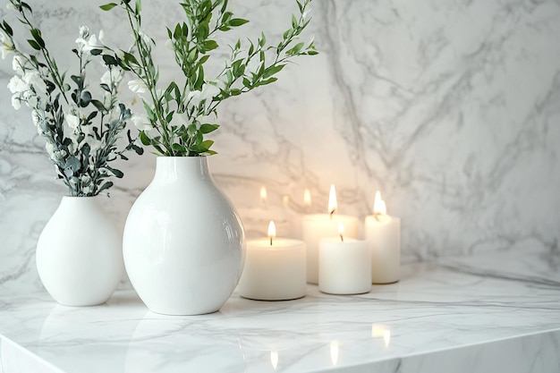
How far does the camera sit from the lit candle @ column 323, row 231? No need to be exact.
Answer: Around 177 cm.
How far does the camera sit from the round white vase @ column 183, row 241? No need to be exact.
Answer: Around 151 cm.
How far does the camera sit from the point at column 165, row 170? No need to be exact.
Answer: Around 155 cm.
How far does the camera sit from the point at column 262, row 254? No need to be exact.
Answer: Around 166 cm.
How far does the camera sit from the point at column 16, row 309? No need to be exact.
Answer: Around 158 cm.
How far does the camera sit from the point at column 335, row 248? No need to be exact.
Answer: Around 169 cm.
